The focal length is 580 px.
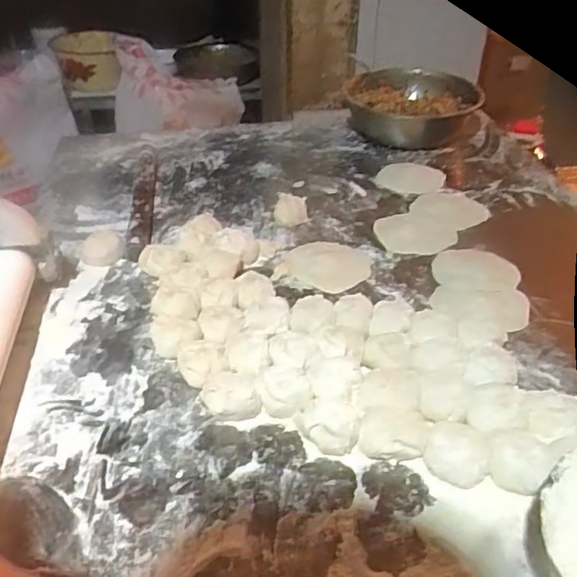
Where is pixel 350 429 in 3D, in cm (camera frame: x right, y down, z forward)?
(5.3, 12.0, 49.2)

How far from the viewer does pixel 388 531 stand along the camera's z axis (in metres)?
0.447

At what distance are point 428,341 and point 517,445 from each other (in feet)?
0.431

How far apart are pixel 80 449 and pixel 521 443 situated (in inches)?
14.98

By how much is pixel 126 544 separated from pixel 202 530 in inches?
2.30

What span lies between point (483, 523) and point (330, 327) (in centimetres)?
22.6

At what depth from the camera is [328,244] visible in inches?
29.76

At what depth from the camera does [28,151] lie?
1355 mm

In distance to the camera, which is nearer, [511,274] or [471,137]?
[511,274]

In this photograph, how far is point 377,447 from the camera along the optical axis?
48.9 cm

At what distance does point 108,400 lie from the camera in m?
0.552

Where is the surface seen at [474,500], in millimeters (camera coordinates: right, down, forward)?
(150, 171, 465)

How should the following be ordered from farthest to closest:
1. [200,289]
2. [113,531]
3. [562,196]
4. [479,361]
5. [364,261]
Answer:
[562,196] > [364,261] > [200,289] > [479,361] > [113,531]

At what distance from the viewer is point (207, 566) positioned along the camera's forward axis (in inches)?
16.80

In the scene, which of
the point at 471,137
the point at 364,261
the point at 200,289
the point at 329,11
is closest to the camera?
the point at 200,289

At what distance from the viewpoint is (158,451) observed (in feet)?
1.664

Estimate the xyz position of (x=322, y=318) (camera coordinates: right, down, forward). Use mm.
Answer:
(35, 31, 598)

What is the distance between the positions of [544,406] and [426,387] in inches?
4.05

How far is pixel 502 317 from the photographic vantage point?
62.4 cm

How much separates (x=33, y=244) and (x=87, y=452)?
0.242 metres

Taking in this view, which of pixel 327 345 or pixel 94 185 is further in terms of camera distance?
pixel 94 185

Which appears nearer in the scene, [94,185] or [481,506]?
[481,506]

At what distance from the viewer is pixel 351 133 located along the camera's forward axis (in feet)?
3.317
